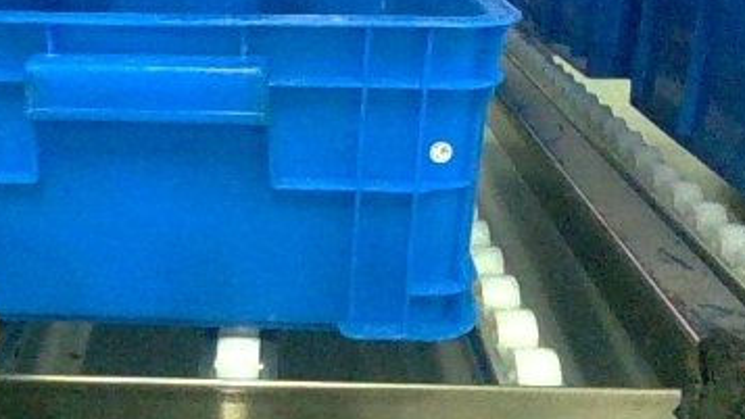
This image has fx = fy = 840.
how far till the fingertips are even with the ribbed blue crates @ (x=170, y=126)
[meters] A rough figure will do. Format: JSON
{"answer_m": 0.26}
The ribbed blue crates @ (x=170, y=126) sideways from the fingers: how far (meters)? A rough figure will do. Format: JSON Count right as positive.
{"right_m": -0.05}
